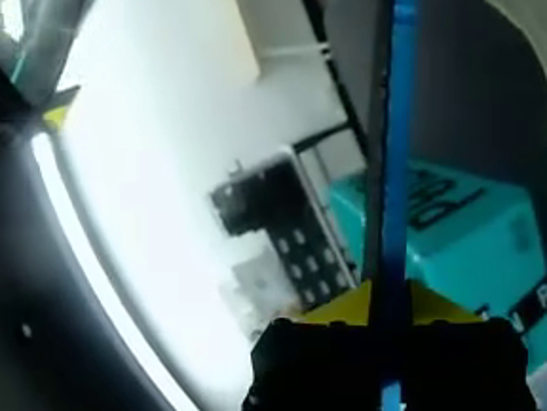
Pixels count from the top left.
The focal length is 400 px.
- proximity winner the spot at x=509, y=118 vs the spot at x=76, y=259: the spot at x=509, y=118
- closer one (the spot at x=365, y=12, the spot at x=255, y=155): the spot at x=365, y=12
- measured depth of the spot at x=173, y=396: 9.9ft
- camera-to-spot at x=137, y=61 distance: 9.5ft
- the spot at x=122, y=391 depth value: 10.0ft
